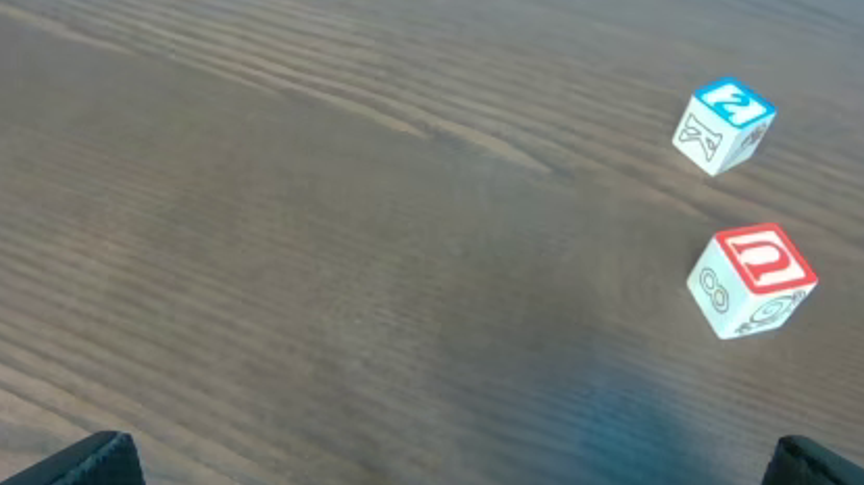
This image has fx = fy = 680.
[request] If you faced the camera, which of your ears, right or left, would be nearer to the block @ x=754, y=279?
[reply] Left.
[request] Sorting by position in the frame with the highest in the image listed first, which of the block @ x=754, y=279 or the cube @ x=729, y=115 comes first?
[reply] The cube.
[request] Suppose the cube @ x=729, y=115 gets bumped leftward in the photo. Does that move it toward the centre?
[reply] Yes.
